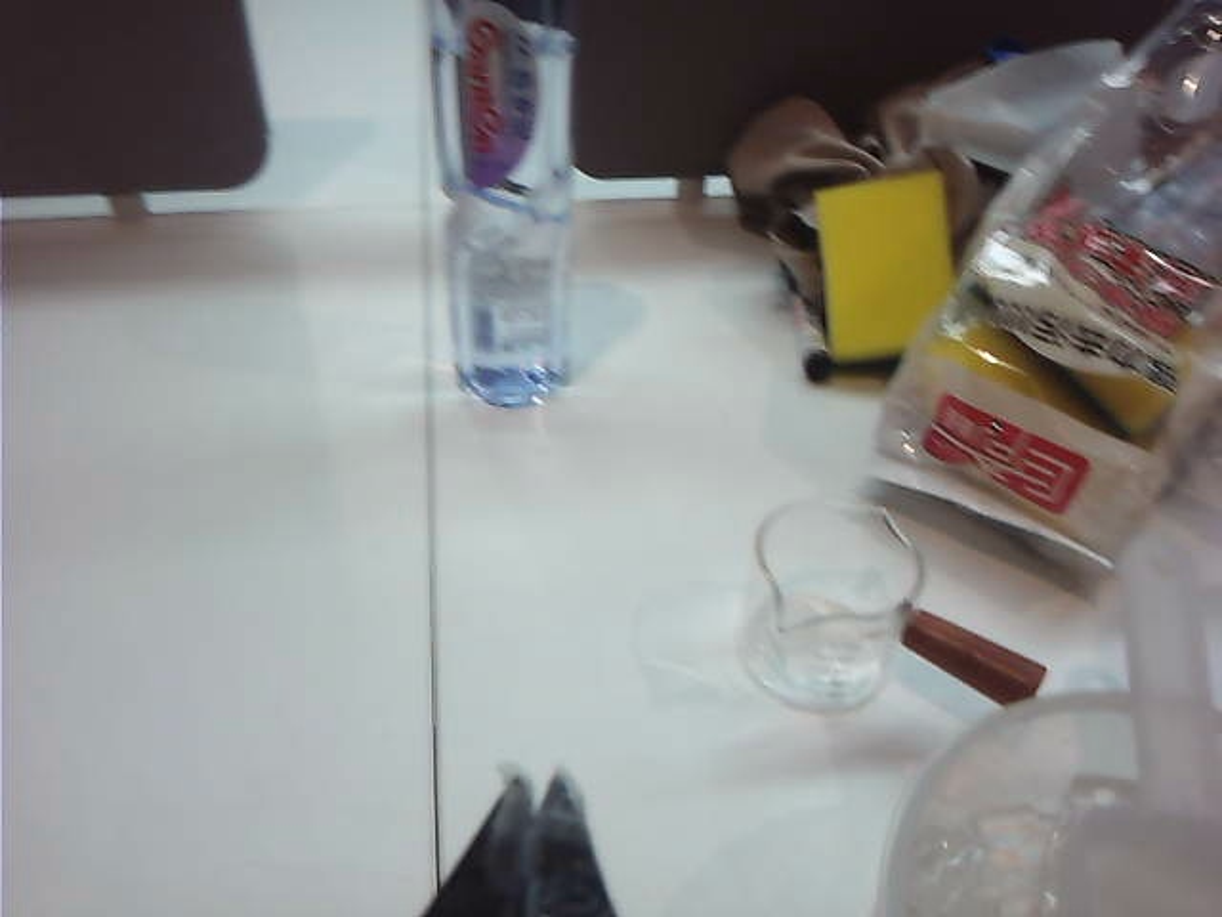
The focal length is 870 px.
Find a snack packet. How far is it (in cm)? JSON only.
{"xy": [1051, 400], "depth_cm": 36.3}
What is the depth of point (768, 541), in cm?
39.3
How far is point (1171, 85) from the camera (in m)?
0.416
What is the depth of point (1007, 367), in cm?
37.4
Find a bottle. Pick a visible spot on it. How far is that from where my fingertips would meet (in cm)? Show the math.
Where the fingertips would meet: pixel (540, 794), depth ~ 9.6 cm
Bottle: pixel (506, 230), depth ~ 40.0 cm
Forward = object depth - fingertip depth = 40.0 - 9.6 = 30.4 cm
Right of the fingertips ~ -4.4 cm
Down from the fingertips ~ -14.1 cm
Total distance = sqrt(forward**2 + right**2 + down**2) = sqrt(30.4**2 + (-4.4)**2 + (-14.1)**2) = 33.8 cm
